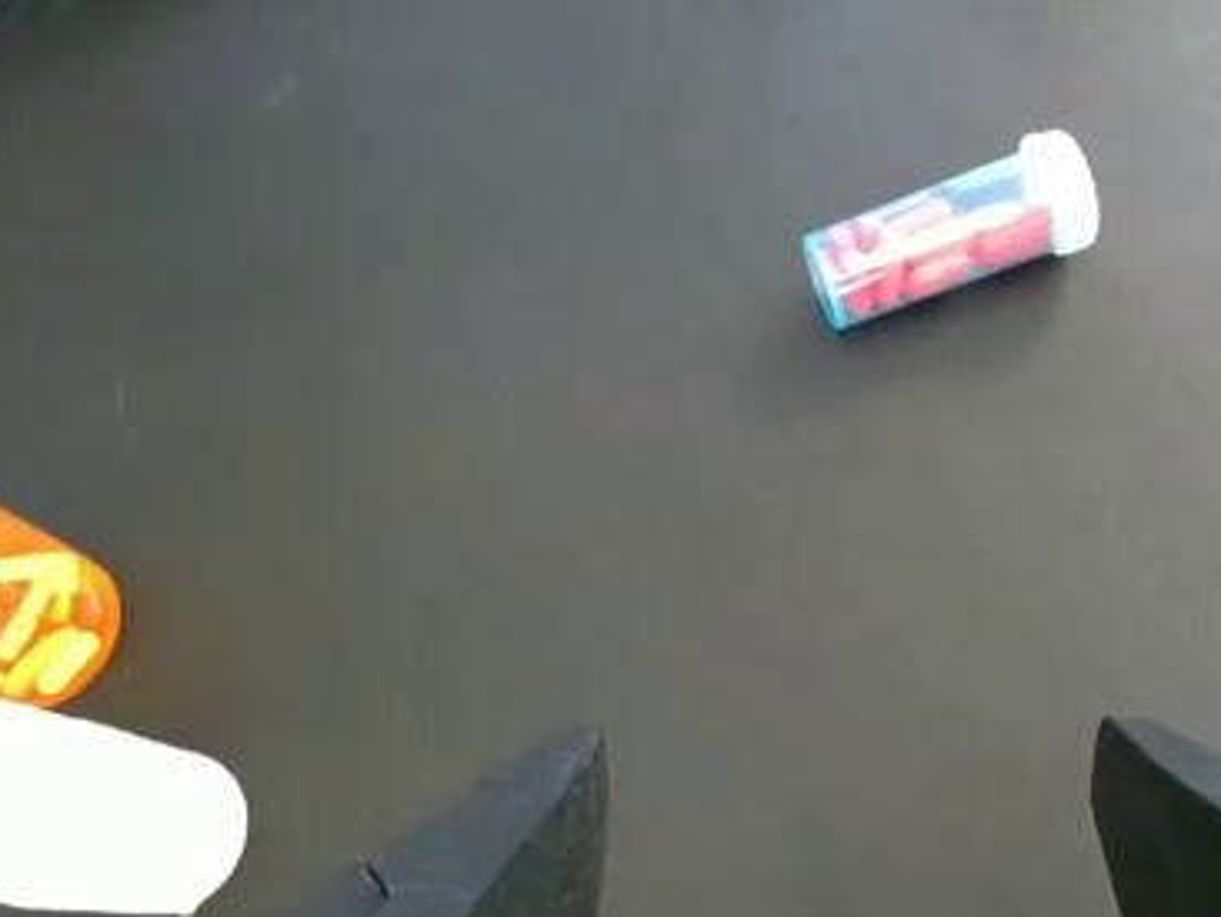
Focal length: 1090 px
Question: Tell me which way the pink bottle should move sideways to be centred in the frame.
Answer: left

Question: Robot gripper fingers open to 0.035 metres: is the pink bottle too wide to fit between them? Answer yes or no.
Answer: No

